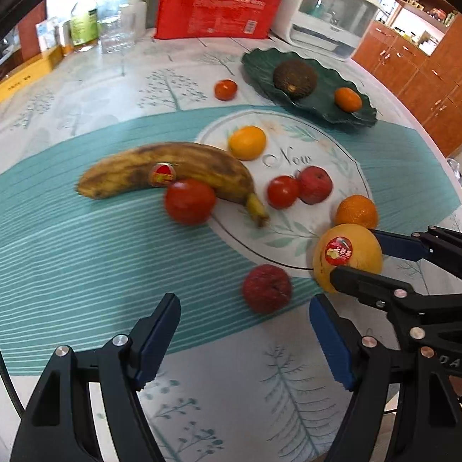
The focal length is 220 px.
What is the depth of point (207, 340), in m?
0.134
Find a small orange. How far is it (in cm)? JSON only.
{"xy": [348, 99], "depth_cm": 25.7}
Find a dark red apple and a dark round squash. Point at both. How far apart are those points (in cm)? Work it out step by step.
Dark red apple: pixel (266, 288), depth ≈ 13.0 cm
Dark round squash: pixel (295, 78), depth ≈ 20.9 cm
Difference across the image ≈ 23.5 cm
Depth difference = 20.9 − 13.0 = 7.9 cm
Total distance = √(difference across the image² + depth difference²) = √(23.5² + 7.9²) = 24.8 cm
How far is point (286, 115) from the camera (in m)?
0.242
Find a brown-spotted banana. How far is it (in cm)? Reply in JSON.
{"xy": [169, 170], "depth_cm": 14.5}
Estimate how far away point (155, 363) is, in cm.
7.2
